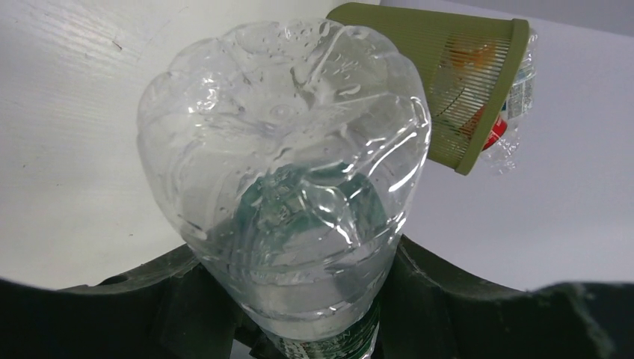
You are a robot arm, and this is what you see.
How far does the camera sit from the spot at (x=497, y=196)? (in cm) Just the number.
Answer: 75.6
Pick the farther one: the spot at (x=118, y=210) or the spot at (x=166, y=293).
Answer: spot at (x=118, y=210)
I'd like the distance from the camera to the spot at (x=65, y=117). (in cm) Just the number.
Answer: 21.8
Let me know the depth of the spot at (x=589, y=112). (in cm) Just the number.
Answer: 69.3
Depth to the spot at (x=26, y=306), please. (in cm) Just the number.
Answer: 3.9
